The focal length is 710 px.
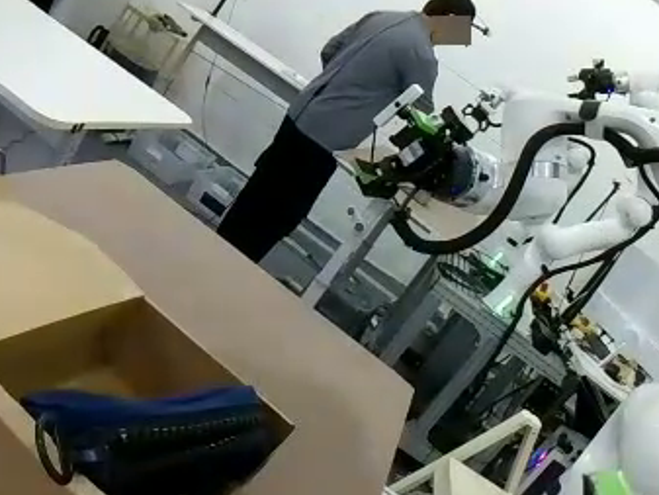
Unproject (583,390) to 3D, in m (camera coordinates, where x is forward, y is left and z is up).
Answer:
(2.368, -0.901, -0.501)

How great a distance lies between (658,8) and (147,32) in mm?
2884

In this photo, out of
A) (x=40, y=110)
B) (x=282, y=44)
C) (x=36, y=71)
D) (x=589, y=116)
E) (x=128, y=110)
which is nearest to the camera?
(x=589, y=116)

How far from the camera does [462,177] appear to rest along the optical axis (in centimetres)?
89.4

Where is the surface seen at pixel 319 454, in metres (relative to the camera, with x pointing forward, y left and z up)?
(0.738, 0.012, -0.222)

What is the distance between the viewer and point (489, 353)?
2.334m

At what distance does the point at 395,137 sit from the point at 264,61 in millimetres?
2430

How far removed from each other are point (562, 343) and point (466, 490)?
1.259 meters

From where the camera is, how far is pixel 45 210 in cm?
80.5

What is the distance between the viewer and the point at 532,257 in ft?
8.282

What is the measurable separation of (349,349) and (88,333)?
0.521 m

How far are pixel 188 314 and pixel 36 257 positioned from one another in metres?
0.288

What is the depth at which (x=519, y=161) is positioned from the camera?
35.04 inches

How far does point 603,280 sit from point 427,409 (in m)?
0.841

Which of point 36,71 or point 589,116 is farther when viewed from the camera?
point 36,71

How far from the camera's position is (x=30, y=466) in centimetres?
38.3

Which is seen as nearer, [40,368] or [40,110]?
[40,368]

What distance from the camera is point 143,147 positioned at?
3.388 meters

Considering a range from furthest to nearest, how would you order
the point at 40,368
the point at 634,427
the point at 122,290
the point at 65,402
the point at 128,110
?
the point at 128,110, the point at 634,427, the point at 122,290, the point at 40,368, the point at 65,402

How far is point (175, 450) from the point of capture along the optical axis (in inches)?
17.63

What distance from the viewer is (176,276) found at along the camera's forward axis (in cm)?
89.2

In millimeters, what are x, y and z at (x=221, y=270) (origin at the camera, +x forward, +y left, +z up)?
(990, 152, -32)
